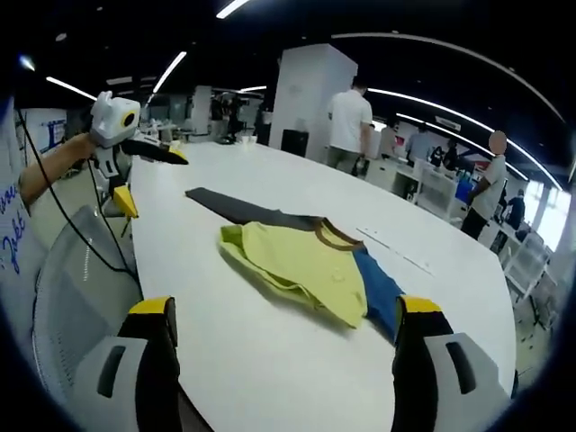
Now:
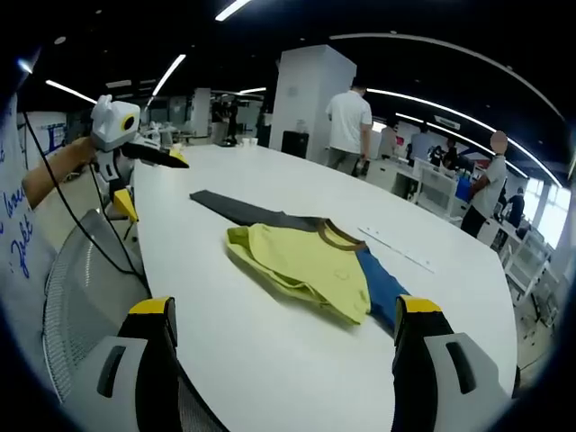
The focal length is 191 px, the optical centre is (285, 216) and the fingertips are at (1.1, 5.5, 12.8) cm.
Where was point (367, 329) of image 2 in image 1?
[363, 333]
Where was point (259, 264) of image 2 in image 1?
[252, 263]
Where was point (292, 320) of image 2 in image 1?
[285, 323]
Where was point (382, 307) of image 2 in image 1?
[379, 310]
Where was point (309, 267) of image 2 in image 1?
[303, 268]
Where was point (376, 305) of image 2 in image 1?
[373, 308]
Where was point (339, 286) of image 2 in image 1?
[335, 288]
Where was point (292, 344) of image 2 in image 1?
[284, 347]
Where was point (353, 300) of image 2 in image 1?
[349, 302]
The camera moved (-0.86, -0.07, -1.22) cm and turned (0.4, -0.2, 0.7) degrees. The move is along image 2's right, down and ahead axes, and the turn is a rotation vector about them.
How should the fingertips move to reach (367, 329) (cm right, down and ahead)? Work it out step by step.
In image 1: (363, 333)
Lens distortion: too large to triangulate
Depth ≈ 26.4 cm
Right of the camera ≈ 14.2 cm
Down from the camera ≈ 19.4 cm
From the fingertips = (right, down, depth) - fingertips = (14.2, 19.4, 26.4) - (1.1, 5.5, 12.8) = (13.1, 13.9, 13.6) cm
Between the fingers? no
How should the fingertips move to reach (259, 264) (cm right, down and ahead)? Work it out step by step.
In image 1: (252, 263)
Lens distortion: small
Without the rotation = (252, 263) rotated by (-0.4, 0.2, -0.7) degrees = (253, 265)
Parallax in x = 253 - 259 = -6 px, too small to triangulate
Depth ≈ 35.3 cm
Right of the camera ≈ -4.8 cm
Down from the camera ≈ 9.1 cm
From the fingertips = (right, down, depth) - fingertips = (-4.8, 9.1, 35.3) - (1.1, 5.5, 12.8) = (-5.9, 3.6, 22.5) cm
Between the fingers? no
